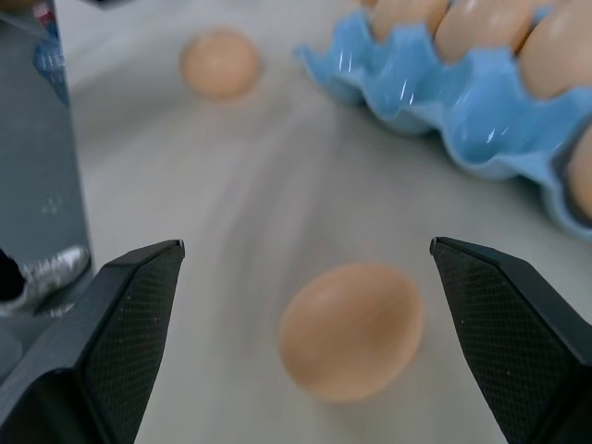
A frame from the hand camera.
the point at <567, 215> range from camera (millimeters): 141
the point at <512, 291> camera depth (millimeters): 68
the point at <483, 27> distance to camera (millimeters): 178
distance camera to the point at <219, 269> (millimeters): 166
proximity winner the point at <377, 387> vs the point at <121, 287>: point at <121, 287>
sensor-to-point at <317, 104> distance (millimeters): 226
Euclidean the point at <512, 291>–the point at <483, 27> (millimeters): 164
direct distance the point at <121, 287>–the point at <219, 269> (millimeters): 99
